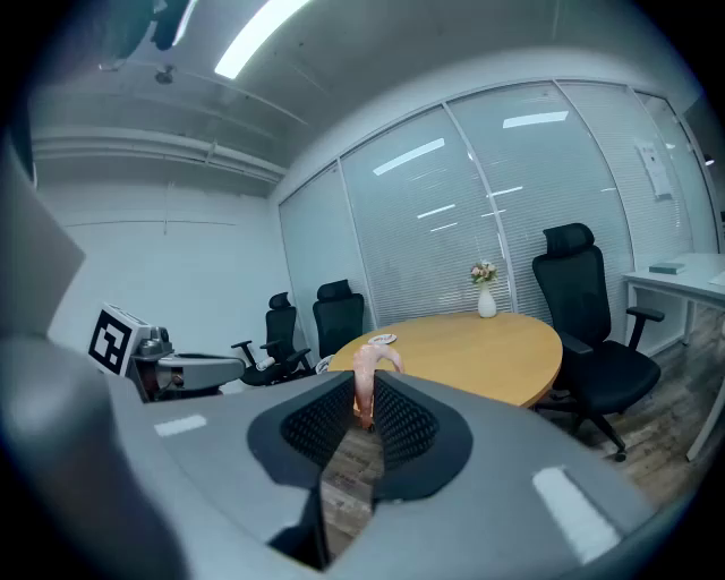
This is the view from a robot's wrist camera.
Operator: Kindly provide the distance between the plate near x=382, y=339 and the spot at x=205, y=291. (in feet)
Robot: 6.1 ft.
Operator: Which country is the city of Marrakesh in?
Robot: Morocco.
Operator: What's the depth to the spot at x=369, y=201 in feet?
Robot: 4.5 ft.
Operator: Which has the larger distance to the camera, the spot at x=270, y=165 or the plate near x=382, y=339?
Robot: The spot at x=270, y=165.
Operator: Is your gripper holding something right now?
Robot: Yes, a pinkish curved object.
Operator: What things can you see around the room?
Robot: Wooden table, black office chairs, vase of flowers, plate, white desk, glass partition, another gripper with a marker.
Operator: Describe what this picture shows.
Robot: A fisheye view from a gripper holding a curved pinkish object in an office, with a rounded wooden table, black chairs and a glass partition with blinds beyond it.
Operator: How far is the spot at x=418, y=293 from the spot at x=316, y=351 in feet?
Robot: 4.7 ft.
